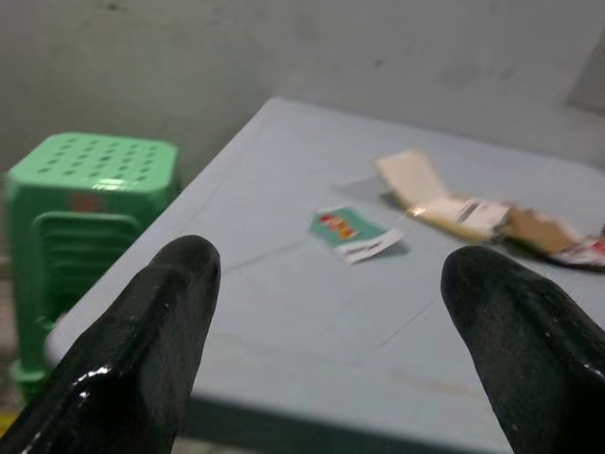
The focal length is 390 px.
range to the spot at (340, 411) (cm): 18.9
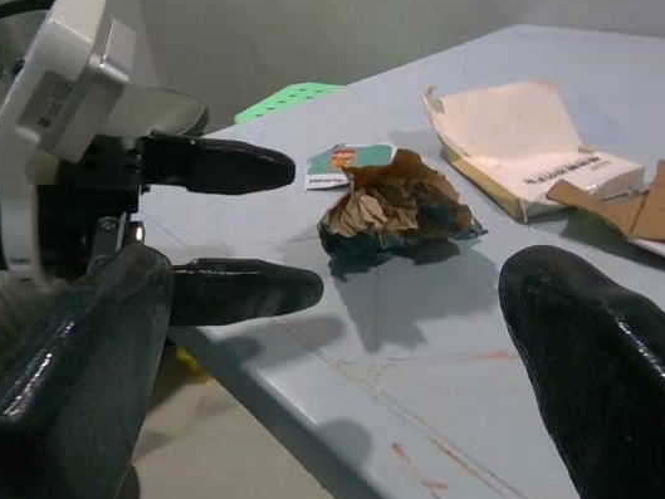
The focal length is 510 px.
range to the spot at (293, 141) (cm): 47.0
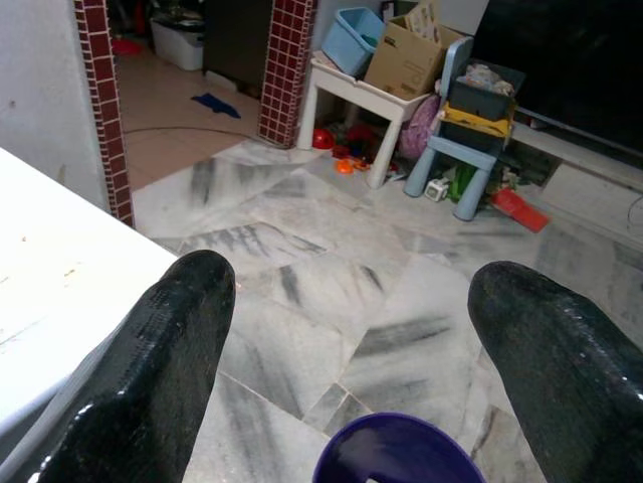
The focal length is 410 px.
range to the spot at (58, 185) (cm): 29.2
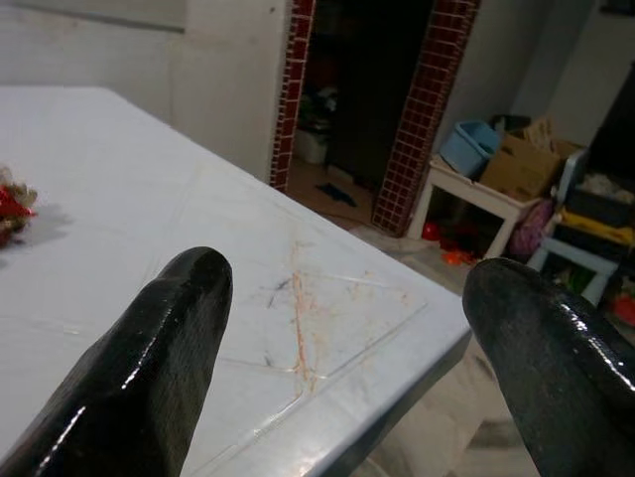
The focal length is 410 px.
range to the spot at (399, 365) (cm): 26.4
